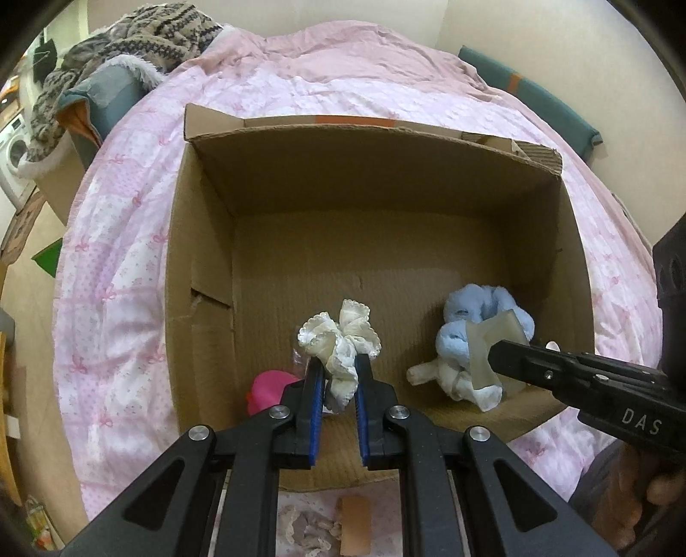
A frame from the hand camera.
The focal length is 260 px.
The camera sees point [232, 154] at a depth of 5.1 inches.
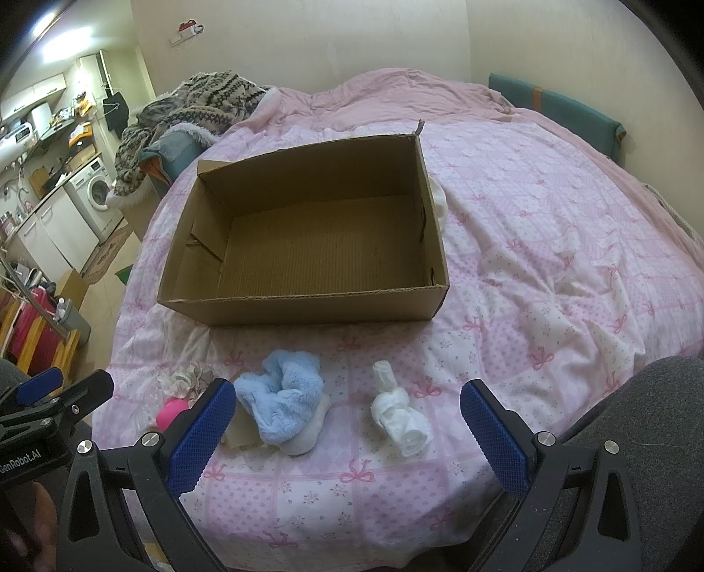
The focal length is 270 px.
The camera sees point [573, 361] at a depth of 7.3 inches.
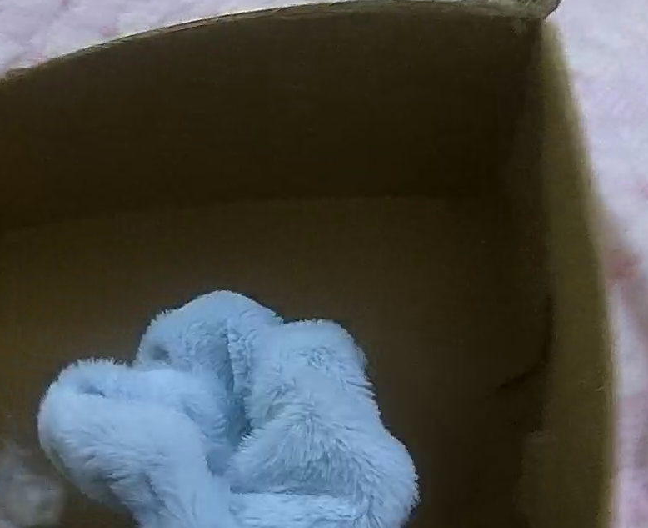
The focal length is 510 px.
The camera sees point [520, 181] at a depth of 5.9 inches.
